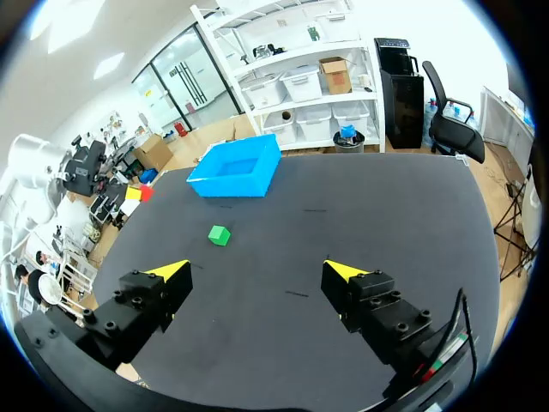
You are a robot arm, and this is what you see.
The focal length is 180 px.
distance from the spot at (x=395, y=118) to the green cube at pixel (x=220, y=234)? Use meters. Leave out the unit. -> 1.59
